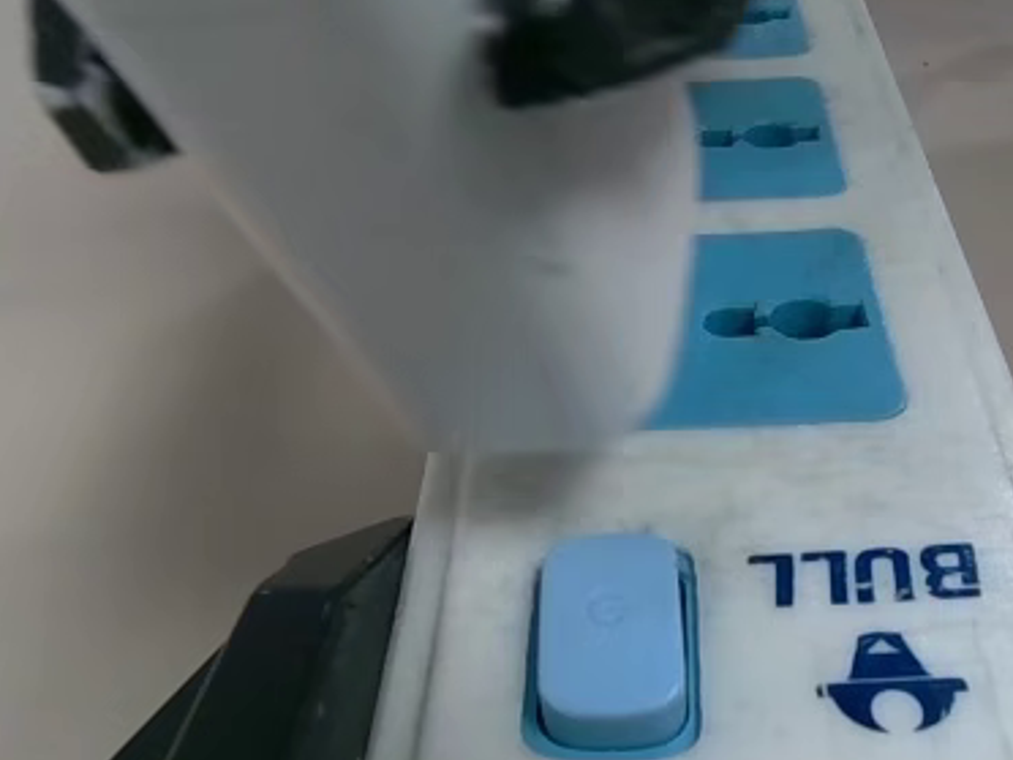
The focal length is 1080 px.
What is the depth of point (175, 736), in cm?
7.1
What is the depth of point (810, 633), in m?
0.081
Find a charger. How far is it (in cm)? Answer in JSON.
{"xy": [396, 123], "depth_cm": 5.7}
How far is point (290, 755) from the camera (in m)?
0.069
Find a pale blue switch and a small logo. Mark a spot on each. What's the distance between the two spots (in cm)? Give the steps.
Pale blue switch: pixel (611, 641), depth: about 7.7 cm
Small logo: pixel (891, 679), depth: about 7.7 cm
Offset in the image plane: about 2.0 cm
Depth offset = 7.7 - 7.7 = 0.0 cm
Straight-line distance = sqrt(offset in the image plane^2 + depth offset^2) = sqrt(2.0^2 + 0.0^2) = 2.0 cm
